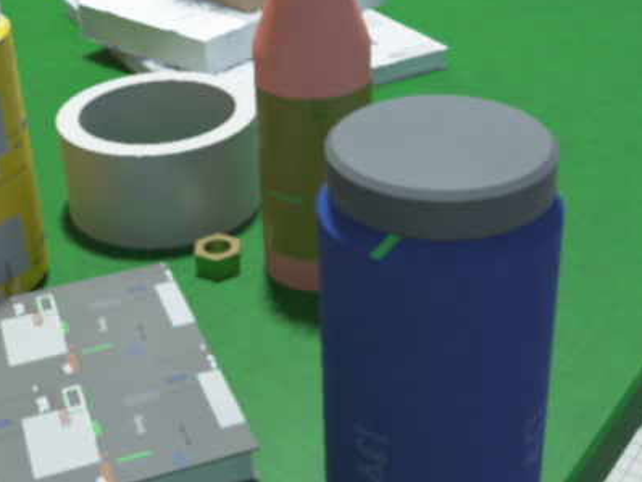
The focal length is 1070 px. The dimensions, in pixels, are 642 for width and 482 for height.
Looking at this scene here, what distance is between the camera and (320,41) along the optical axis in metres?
0.400

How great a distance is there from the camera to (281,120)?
16.44 inches

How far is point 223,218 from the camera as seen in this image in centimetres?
49.3

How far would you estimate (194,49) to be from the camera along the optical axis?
623 mm

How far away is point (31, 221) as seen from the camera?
44.3cm

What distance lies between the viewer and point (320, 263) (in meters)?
0.304

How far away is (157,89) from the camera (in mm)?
538

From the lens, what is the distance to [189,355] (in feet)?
1.296

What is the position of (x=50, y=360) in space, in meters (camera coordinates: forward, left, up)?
(0.394, 0.100, -0.044)

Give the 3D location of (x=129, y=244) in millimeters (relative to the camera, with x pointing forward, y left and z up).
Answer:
(488, 88, -1)

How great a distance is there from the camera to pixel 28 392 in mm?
379
